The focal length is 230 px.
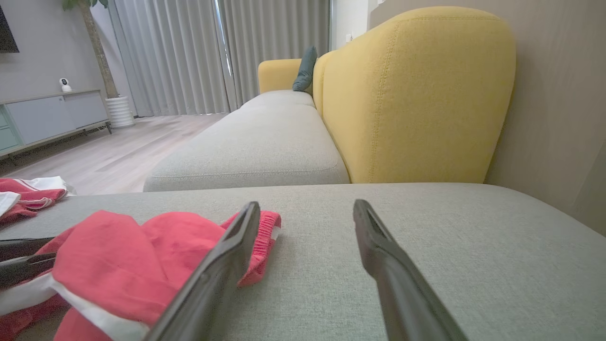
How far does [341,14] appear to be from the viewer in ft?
7.930

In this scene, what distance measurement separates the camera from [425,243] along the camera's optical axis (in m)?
0.264

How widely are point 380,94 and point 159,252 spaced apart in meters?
0.471

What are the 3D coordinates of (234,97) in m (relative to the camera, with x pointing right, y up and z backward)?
(-1.065, 1.417, -3.590)

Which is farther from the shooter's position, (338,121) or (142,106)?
(142,106)

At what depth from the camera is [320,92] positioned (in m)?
1.608

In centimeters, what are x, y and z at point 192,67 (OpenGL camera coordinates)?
(-163.1, 178.7, -338.3)

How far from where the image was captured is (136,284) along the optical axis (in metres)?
0.147

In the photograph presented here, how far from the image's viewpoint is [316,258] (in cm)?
24.5

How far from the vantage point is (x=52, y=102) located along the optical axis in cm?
195.7

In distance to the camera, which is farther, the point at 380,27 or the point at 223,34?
the point at 223,34

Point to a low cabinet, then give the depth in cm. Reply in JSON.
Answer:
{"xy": [52, 113], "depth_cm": 196.7}

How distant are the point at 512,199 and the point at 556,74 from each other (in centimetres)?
24.1

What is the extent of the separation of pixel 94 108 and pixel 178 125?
0.838 metres

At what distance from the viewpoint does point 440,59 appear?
1.414 feet

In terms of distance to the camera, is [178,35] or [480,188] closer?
[480,188]

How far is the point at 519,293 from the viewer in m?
0.201

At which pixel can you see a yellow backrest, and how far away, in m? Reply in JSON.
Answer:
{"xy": [416, 94], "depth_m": 0.458}

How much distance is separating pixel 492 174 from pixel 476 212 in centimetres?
30.0
